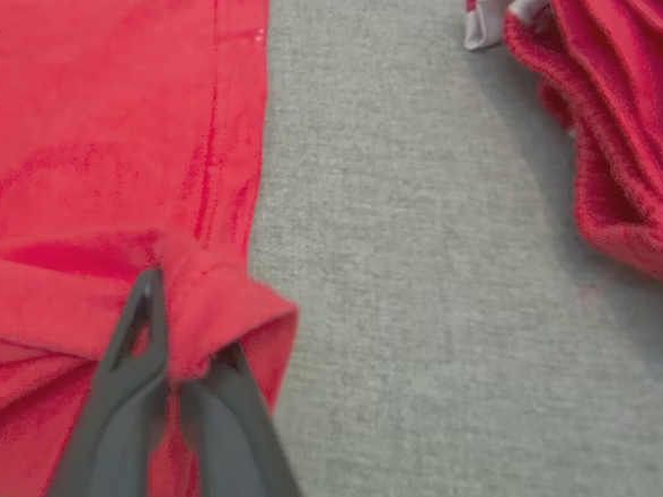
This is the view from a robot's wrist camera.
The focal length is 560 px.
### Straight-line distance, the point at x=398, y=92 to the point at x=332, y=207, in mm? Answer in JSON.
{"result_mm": 52}

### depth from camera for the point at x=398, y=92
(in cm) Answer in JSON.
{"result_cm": 18.7}

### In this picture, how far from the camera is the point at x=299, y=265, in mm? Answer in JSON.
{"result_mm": 148}

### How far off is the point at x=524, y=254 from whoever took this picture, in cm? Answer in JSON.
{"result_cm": 16.3}

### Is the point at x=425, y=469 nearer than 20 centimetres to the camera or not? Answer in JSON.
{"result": true}

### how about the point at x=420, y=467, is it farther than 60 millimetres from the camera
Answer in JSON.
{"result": true}

